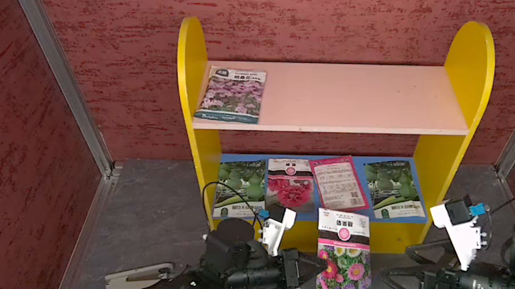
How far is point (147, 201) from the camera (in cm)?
114.0
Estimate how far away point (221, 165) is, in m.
1.03
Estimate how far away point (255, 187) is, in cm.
98.3
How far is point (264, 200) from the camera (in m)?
0.95
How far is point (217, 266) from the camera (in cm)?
60.8
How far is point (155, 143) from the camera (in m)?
1.21
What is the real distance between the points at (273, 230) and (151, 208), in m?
0.54
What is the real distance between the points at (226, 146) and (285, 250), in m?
0.63
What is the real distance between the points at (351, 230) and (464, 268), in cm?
26.5
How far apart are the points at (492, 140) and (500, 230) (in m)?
0.28
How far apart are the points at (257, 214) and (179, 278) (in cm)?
17.6
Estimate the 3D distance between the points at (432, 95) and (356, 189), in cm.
28.2
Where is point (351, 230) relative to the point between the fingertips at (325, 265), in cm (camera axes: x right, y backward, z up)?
5.3, -3.8, 6.0
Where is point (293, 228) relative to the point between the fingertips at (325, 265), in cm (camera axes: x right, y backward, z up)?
-5.8, 2.0, 6.8
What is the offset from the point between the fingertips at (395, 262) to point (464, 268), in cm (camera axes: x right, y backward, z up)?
7.0, 7.9, 0.4
